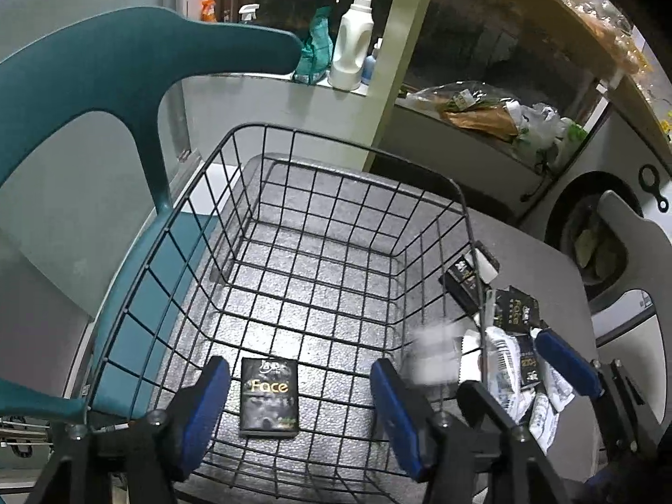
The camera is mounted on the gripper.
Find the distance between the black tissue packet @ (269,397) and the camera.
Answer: 20.7 cm
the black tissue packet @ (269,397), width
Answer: 4.5 cm
